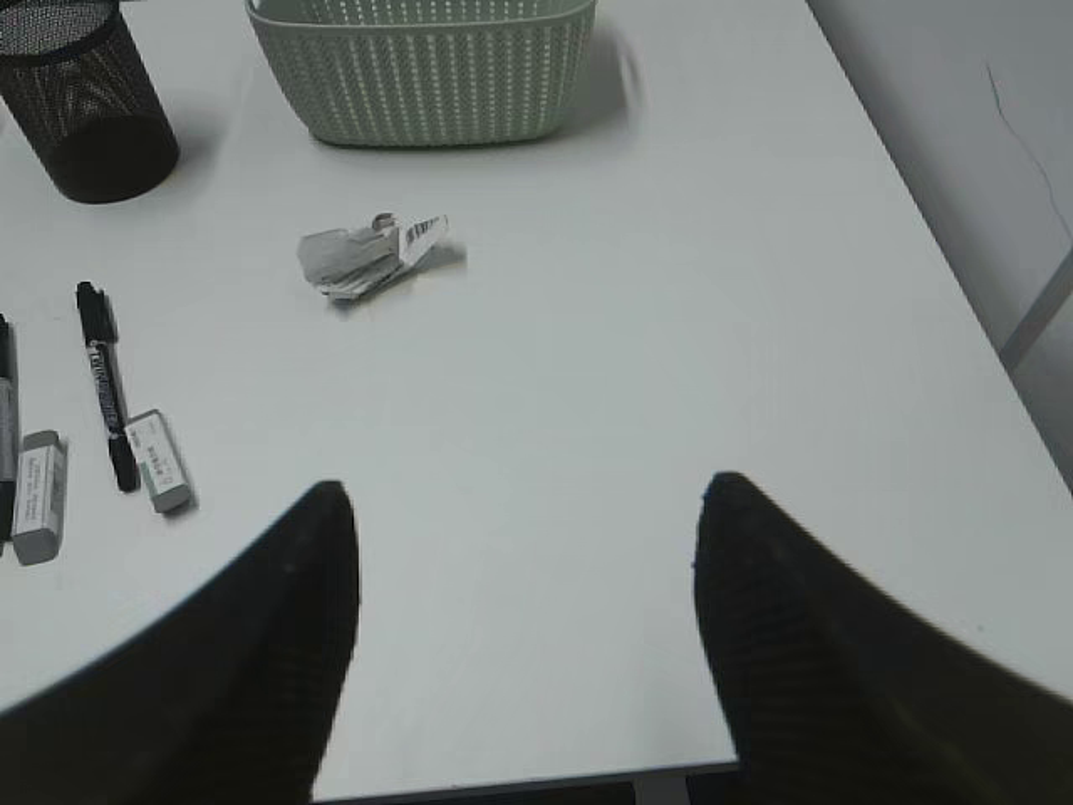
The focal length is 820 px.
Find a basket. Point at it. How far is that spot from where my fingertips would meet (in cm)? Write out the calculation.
Where the fingertips would meet: at (530, 546), depth ≈ 12.1 cm
Basket: at (421, 69), depth ≈ 44.1 cm
Forward = object depth − fingertip depth = 44.1 − 12.1 = 32.0 cm
Right of the fingertips ≈ -6.1 cm
Down from the fingertips ≈ -18.7 cm
Total distance = √(forward² + right² + down²) = √(32.0² + (-6.1)² + (-18.7)²) = 37.6 cm
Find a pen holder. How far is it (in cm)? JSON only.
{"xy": [84, 101], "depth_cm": 42.8}
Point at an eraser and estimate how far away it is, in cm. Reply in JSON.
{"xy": [160, 462], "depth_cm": 36.1}
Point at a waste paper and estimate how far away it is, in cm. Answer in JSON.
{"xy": [371, 255], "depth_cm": 42.4}
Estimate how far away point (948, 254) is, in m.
0.479
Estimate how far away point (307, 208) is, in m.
0.470
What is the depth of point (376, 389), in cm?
39.6
